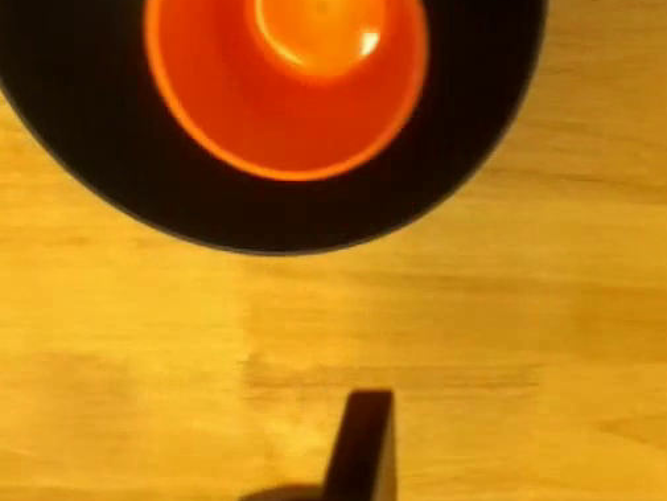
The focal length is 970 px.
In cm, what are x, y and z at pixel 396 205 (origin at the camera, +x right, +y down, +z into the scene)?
(2.2, -1.5, 33.7)

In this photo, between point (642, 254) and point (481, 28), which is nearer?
point (481, 28)

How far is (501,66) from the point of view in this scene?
12.53 inches

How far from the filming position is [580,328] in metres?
0.42

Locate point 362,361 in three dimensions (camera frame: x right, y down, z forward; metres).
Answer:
(0.013, 0.050, 0.433)

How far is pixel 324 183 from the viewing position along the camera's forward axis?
357 mm

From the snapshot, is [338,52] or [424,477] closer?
[338,52]

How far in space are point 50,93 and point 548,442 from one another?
0.26 meters

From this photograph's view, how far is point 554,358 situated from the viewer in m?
0.42

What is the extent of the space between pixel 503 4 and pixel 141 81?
0.13 metres

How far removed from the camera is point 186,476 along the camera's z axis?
0.47 metres

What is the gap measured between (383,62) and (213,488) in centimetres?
22.9

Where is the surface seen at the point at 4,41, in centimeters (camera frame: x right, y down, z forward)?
(-9.8, -6.2, 31.8)

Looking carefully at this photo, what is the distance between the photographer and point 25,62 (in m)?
0.32

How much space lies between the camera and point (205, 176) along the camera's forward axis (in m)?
0.35

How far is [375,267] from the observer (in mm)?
412

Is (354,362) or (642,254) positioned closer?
(642,254)

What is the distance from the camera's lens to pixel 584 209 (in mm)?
392

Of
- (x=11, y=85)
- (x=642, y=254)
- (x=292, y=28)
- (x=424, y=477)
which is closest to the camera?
(x=11, y=85)

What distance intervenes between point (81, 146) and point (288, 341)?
140 mm

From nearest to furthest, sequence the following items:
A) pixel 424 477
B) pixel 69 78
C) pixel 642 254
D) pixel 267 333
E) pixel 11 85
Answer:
pixel 11 85 < pixel 69 78 < pixel 642 254 < pixel 267 333 < pixel 424 477

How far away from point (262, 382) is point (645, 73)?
213 mm

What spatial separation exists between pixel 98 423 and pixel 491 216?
0.20m
